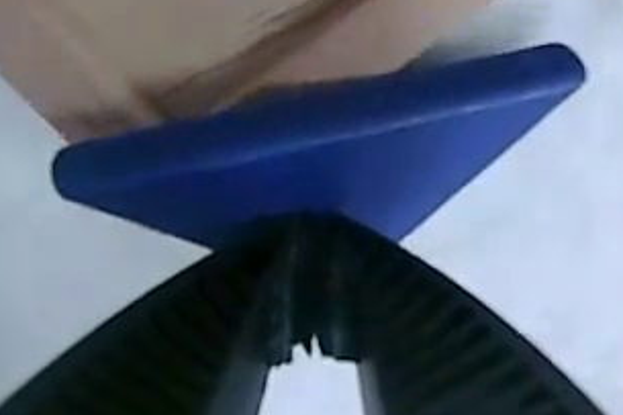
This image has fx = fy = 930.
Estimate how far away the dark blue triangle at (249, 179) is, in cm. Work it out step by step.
Real size ≈ 5.8 cm
Endpoints: (90, 206), (527, 132)
Size in pixels = sqrt((527 - 90)^2 + (206 - 132)^2) = 443 px
Distance = focal length * real size / size in pixels = 930 * 5.8 / 443 = 12.2 cm
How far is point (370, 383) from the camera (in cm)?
10.0
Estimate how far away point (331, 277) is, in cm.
12.0
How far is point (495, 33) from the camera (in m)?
0.133
